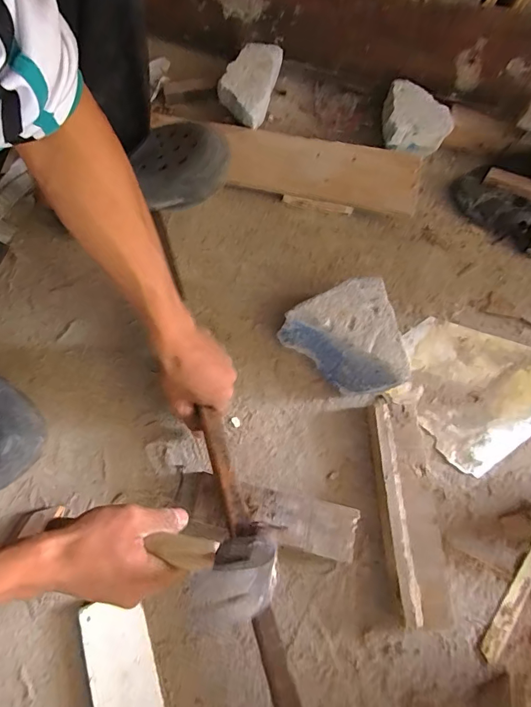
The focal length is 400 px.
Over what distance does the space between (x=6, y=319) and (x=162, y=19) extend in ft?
1.98

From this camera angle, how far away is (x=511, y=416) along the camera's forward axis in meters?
0.55

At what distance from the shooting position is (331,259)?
0.60 m

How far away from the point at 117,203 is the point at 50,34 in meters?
0.12

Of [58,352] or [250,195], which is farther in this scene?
[250,195]

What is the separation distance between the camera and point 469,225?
0.64 metres

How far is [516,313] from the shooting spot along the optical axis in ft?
1.98

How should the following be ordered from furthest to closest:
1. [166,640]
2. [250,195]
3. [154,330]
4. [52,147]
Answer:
[250,195] > [166,640] > [154,330] > [52,147]

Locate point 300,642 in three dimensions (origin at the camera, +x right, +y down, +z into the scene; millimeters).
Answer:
(27, 287, 454)

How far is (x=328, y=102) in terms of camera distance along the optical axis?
66.6 cm

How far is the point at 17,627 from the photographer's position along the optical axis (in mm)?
420

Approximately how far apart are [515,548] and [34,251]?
0.71 metres

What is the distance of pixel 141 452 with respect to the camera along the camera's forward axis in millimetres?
483

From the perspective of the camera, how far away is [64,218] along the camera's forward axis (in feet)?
1.01

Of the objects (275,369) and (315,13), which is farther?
(315,13)

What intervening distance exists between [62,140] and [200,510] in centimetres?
38.5

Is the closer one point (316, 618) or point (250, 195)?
point (316, 618)

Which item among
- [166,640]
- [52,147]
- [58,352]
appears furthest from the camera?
[58,352]

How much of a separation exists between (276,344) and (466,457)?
0.832 feet

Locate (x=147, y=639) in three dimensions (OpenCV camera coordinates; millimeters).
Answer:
(-126, 286, 426)

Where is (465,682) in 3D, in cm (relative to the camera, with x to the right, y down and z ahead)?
(18.5, 31.5, 47.3)

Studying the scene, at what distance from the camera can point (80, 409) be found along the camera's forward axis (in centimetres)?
48.7

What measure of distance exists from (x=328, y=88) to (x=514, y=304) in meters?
0.46
